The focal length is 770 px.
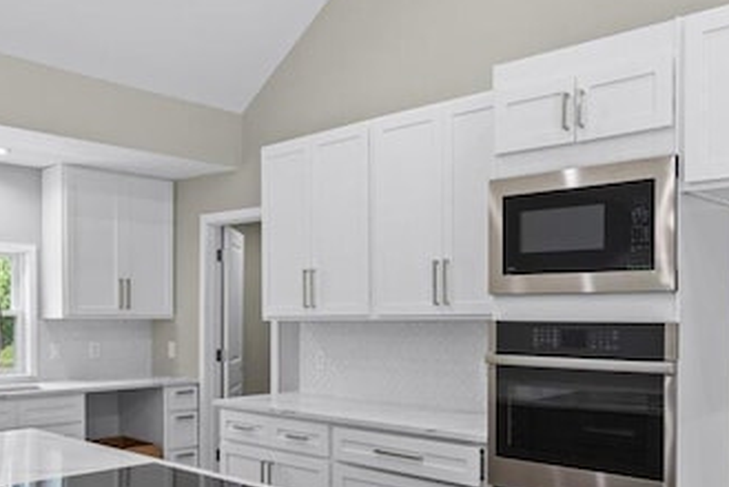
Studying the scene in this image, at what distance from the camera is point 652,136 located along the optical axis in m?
2.57

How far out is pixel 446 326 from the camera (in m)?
3.87

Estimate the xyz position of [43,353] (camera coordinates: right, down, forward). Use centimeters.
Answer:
(-221, 75, 512)

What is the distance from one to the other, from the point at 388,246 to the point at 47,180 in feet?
9.09

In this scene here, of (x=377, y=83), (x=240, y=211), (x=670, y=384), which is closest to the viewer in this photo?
(x=670, y=384)

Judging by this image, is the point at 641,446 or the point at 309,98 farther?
the point at 309,98

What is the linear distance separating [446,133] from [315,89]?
153 cm

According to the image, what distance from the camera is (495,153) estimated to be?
9.66ft

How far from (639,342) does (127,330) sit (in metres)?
4.12

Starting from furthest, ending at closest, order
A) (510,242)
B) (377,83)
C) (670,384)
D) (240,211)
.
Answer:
1. (240,211)
2. (377,83)
3. (510,242)
4. (670,384)

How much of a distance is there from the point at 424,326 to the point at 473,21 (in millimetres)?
1554

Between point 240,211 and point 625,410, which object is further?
point 240,211

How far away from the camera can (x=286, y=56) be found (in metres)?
5.00

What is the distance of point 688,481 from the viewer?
251 cm

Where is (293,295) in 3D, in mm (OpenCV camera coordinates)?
(-394, 291, 4191)

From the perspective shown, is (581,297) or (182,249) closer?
(581,297)

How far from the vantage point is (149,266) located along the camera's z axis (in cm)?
549

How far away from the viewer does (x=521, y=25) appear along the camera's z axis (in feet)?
12.2

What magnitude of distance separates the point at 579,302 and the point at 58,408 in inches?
132

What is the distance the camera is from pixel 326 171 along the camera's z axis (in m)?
4.02

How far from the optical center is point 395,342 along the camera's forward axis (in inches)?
162

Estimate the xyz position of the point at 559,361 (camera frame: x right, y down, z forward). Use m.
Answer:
(0.67, 0.41, 2.66)

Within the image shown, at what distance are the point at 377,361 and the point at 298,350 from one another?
0.82 meters
